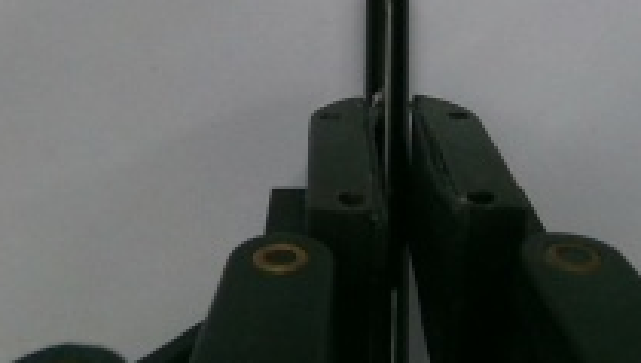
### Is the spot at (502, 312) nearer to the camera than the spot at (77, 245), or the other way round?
the spot at (502, 312)

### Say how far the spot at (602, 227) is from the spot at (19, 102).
10.3 centimeters

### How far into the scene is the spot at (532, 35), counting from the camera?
11.4 centimeters

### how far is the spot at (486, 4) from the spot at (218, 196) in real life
5.8 centimeters

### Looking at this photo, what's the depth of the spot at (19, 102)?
11.8 centimeters

